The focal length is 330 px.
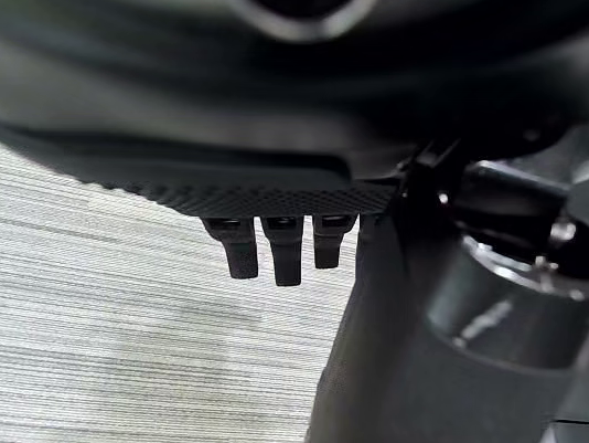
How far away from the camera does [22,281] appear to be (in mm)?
527

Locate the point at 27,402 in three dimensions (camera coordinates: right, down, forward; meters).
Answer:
(-0.353, 0.241, 0.463)

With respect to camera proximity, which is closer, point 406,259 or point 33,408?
point 406,259

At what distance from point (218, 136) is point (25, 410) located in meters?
0.582

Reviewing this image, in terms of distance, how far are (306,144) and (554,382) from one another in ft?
0.230

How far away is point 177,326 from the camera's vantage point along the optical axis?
21.33 inches

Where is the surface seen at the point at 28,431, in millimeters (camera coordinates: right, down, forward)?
(-344, 272, 448)

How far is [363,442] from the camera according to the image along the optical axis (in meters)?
0.082

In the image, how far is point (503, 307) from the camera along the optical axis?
0.060m

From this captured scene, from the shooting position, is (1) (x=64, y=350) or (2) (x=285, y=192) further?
(1) (x=64, y=350)

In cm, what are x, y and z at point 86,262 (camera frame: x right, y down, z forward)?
(-32.2, 6.6, 55.7)

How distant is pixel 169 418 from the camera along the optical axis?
48.4cm

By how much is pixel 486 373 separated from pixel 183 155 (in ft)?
0.248

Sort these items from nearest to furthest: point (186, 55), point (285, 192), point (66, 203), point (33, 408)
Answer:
point (186, 55) → point (285, 192) → point (33, 408) → point (66, 203)

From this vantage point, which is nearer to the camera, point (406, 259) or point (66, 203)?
point (406, 259)

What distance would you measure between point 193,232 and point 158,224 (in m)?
0.058

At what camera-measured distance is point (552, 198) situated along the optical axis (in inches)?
2.48

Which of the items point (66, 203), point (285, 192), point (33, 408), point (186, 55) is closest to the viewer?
point (186, 55)

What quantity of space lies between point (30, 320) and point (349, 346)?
578 millimetres

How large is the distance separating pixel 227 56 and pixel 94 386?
0.569 metres

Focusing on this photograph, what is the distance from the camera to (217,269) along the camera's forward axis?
0.596m

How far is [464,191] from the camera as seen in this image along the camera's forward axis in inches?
2.64

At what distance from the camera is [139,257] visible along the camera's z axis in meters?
0.577
